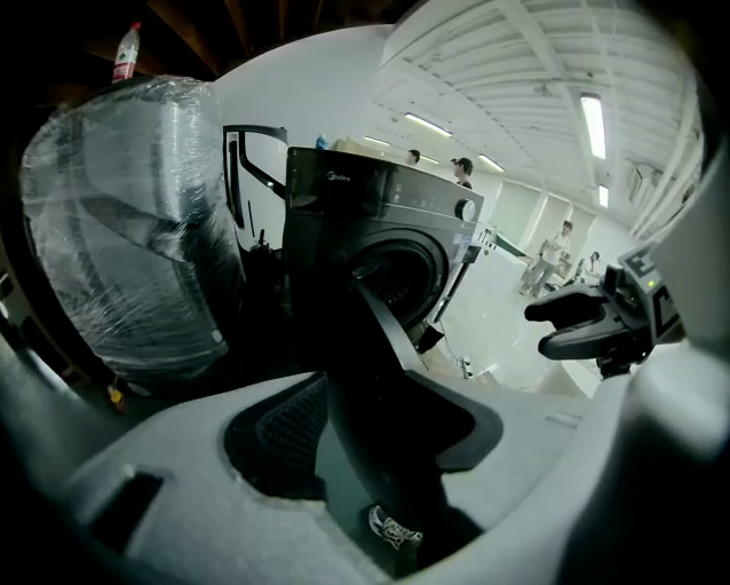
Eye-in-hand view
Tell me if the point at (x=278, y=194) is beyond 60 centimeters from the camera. yes
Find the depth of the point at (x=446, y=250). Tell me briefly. 52.2 centimeters from the camera.
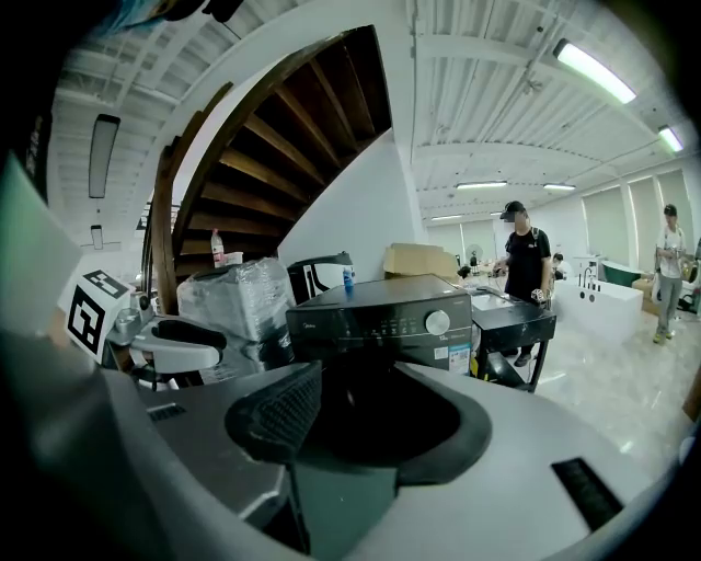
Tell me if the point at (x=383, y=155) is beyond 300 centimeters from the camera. no
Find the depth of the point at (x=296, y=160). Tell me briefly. 120.7 centimeters from the camera.
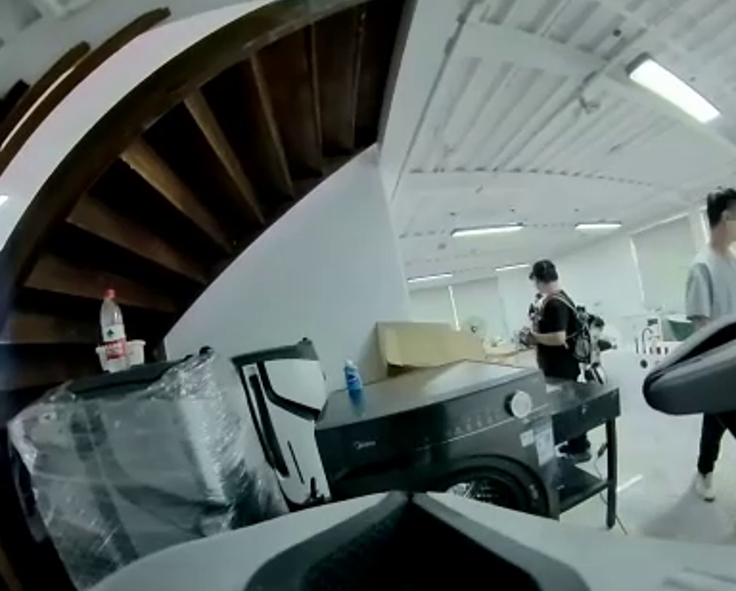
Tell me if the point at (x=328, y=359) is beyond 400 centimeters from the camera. no
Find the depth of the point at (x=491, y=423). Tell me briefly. 59.7 centimeters from the camera.
